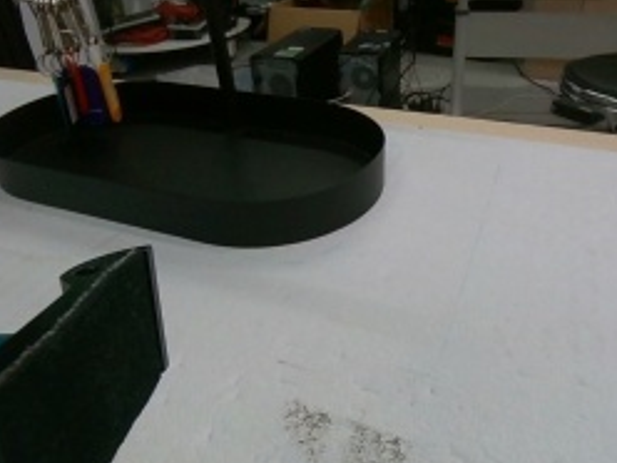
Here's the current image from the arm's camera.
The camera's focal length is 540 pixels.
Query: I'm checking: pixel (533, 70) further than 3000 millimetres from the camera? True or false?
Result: False.
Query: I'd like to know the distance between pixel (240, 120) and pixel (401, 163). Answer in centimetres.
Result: That's roughly 13.9 centimetres.
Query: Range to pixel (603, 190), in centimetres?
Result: Roughly 33.0 centimetres.
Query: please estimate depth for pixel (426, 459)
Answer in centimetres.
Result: Its depth is about 18.7 centimetres.
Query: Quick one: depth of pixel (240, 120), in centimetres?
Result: Depth: 44.1 centimetres.
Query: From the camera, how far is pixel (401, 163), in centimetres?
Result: Roughly 38.3 centimetres from the viewpoint.
